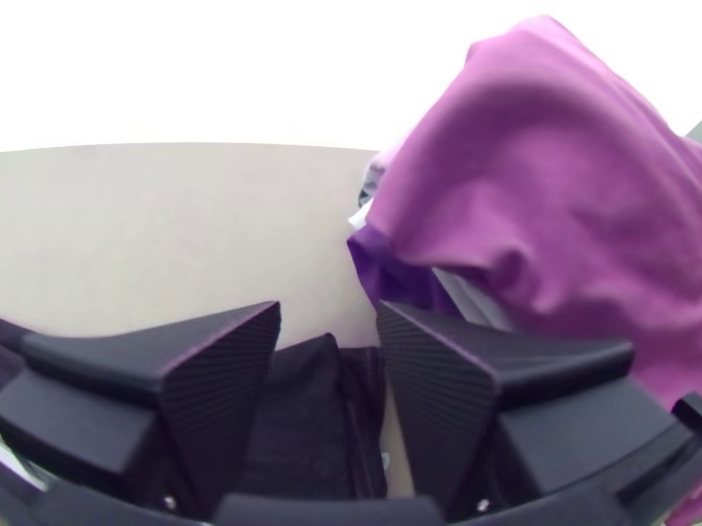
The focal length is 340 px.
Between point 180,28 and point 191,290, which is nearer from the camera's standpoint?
point 191,290

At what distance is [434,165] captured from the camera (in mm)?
109

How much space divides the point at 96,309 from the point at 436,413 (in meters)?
0.279

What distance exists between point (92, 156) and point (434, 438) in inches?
14.80

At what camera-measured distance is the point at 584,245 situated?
3.64 inches

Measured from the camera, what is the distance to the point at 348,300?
0.865ft

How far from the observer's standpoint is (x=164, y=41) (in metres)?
0.311

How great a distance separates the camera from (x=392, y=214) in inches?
4.51

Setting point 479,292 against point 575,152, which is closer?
point 575,152

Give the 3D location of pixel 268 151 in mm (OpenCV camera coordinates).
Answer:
(-76, -103, 293)

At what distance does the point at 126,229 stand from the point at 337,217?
0.625ft

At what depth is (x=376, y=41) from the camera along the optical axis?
36.2 cm

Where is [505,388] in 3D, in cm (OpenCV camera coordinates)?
(2.2, 1.8, 4.1)

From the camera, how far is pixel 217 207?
26.8cm

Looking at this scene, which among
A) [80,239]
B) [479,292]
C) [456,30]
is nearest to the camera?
[479,292]

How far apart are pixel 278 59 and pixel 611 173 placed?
36.4cm

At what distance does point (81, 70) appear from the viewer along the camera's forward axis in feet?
0.920

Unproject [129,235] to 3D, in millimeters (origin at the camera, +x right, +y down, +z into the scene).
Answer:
(-193, -19, 246)

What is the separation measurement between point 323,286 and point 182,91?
267mm

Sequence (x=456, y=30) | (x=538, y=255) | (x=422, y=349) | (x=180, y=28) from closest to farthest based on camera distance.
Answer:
1. (x=422, y=349)
2. (x=538, y=255)
3. (x=180, y=28)
4. (x=456, y=30)

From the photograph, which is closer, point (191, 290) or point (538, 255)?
point (538, 255)

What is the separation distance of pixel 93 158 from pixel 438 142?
34.0 cm

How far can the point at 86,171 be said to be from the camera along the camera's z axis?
254mm
